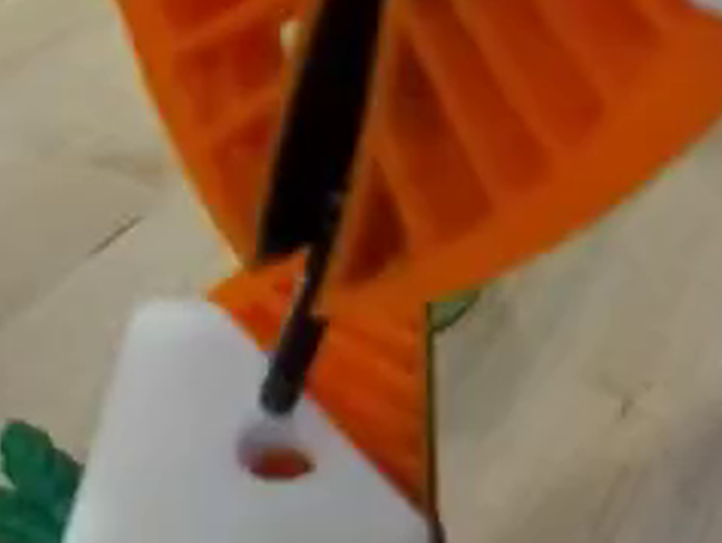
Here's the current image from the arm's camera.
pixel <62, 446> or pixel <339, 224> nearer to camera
pixel <339, 224>
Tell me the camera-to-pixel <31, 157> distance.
49.8 cm
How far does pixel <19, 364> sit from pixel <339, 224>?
28.9 cm
